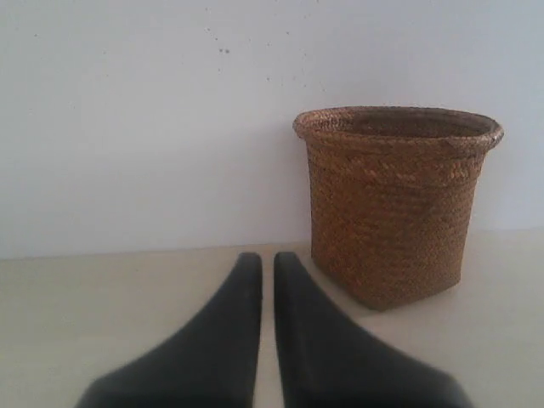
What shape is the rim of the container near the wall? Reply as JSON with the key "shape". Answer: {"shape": "round"}
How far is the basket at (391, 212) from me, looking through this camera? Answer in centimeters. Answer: 48.7
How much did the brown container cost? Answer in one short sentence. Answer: I can't tell its price from the photo.
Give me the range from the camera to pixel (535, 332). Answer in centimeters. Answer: 49.9
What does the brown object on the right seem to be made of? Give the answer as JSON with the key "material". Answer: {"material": "woven plant fibre, such as wicker or rattan"}
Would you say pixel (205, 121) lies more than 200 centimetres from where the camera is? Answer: nope
